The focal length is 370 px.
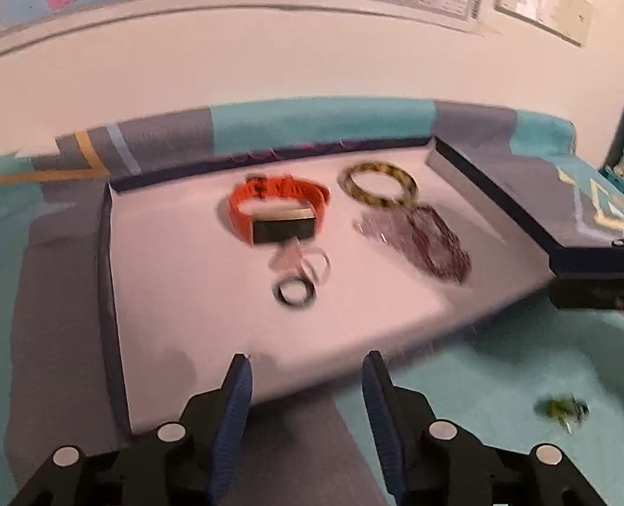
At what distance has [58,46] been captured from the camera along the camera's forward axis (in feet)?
0.687

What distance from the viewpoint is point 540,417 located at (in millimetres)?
162

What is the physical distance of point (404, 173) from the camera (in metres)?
0.309

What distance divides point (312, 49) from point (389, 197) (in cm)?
16.7

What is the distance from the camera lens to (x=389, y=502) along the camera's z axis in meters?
0.129

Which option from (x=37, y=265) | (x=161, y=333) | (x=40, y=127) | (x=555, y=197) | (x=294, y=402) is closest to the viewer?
(x=294, y=402)

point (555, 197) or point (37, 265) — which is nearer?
point (37, 265)

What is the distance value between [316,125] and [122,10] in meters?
0.213

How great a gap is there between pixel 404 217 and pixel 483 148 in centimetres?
27.7

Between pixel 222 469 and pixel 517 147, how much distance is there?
57.0cm

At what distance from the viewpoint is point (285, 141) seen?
0.338 metres

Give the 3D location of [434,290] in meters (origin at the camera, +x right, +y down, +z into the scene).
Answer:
(0.079, 0.024, 0.223)

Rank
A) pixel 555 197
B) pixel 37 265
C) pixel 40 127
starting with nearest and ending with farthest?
pixel 37 265, pixel 40 127, pixel 555 197

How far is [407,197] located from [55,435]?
28.7 cm

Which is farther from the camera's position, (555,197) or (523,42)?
(523,42)

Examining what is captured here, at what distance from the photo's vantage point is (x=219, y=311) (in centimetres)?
19.4

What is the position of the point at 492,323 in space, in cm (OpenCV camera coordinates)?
(11.5, 4.4, 20.8)

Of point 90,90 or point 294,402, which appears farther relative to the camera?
point 90,90

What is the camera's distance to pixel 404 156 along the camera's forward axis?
33.1cm

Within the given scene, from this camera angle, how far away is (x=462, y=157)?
309 millimetres

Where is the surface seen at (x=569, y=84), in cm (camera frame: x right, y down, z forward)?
(45.2, -30.2, 47.0)

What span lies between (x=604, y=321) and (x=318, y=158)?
27.5 cm

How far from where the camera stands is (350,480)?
0.137 meters
